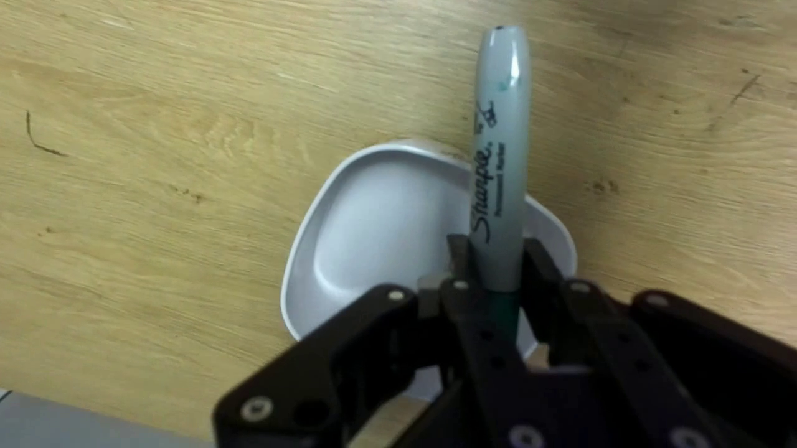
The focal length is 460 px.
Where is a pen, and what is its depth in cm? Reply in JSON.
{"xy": [502, 112], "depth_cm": 14.5}
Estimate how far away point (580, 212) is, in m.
0.35
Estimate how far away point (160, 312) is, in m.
0.41
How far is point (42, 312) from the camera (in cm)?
41.5
